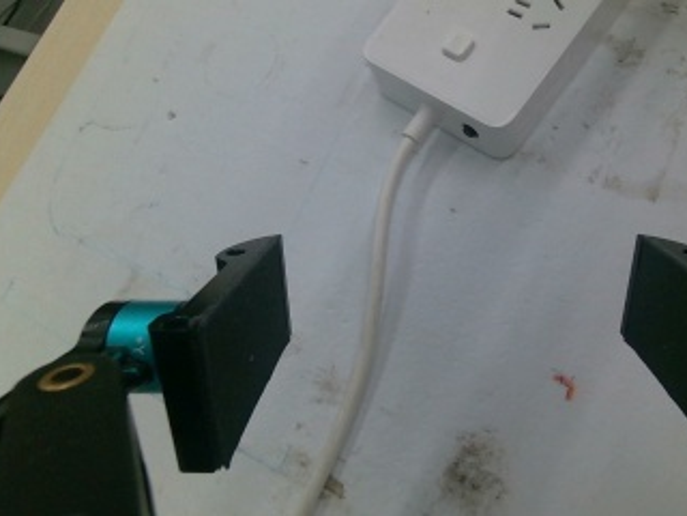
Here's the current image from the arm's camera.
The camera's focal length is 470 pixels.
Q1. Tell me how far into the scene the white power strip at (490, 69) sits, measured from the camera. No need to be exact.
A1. 8 in

